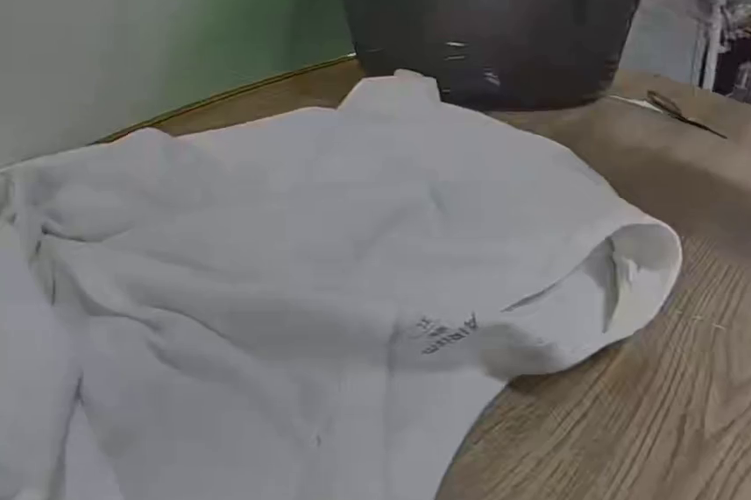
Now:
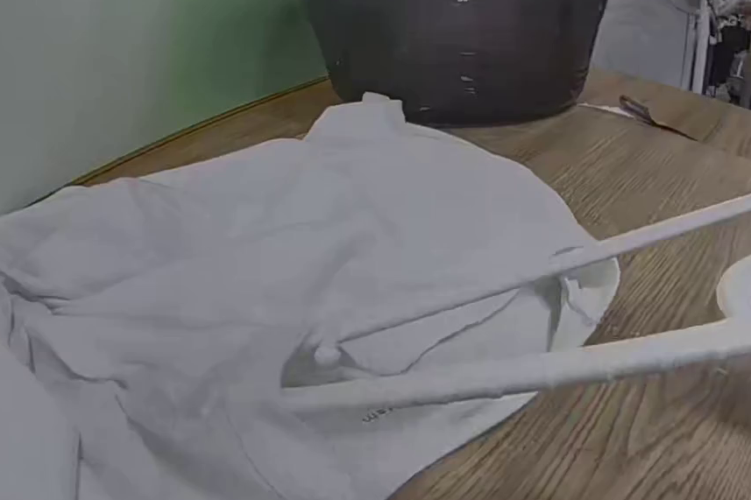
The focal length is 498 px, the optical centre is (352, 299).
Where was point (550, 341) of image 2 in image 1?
[608, 322]
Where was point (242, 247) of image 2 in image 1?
[284, 209]
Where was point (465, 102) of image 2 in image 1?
[490, 90]
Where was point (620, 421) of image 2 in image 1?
[694, 403]
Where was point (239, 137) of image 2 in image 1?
[261, 109]
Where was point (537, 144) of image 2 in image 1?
[571, 130]
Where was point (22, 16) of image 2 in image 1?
out of view
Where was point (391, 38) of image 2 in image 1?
[428, 13]
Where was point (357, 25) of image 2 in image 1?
out of view
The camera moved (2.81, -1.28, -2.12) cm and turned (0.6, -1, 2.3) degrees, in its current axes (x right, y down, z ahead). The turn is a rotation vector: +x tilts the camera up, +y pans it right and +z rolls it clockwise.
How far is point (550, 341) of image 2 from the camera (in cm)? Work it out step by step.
Same point in image 1: (608, 322)
Lens distortion: too large to triangulate
Depth by eye ≈ 20.9 cm
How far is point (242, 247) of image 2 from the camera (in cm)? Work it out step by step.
Same point in image 1: (284, 209)
Lens distortion: small
Without the rotation = (284, 209) rotated by (-0.6, 1, -2.3) degrees = (290, 217)
Disparity in x = 290 - 242 = 48 px
Pixels from centre = 290 - 352 = -62 px
Depth = (focal length * move right - pixels from centre * move ahead) / disparity = (498 * 2.81 - (-62) * (-2.12)) / 48 = (1399.38 - 131.44) / 48 = 1267.94 / 48 = 26.4 cm
